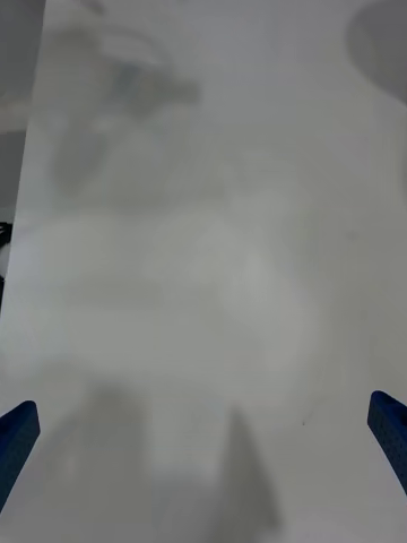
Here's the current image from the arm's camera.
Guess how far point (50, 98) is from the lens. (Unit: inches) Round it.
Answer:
approximately 20 inches
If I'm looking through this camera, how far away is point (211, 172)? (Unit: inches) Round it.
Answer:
approximately 17 inches
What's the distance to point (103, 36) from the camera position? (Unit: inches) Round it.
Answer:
approximately 22 inches
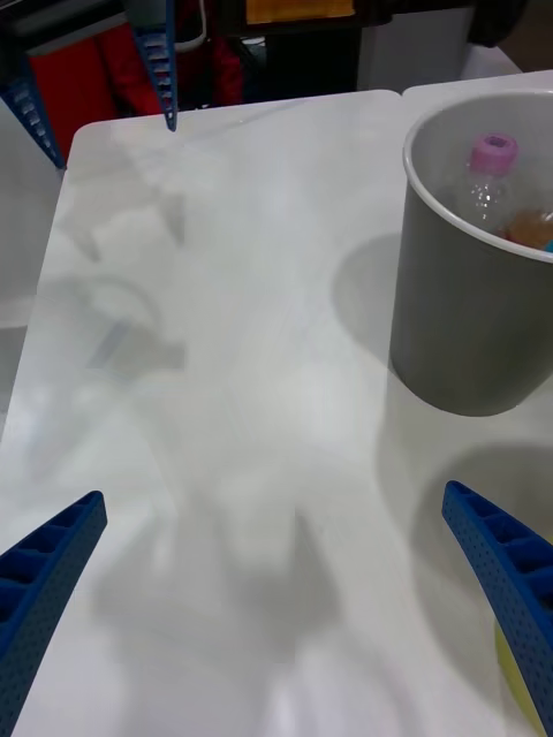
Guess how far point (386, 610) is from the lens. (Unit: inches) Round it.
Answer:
approximately 14 inches
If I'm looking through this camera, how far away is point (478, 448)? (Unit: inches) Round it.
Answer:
approximately 17 inches
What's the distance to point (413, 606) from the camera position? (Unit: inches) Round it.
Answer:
approximately 14 inches
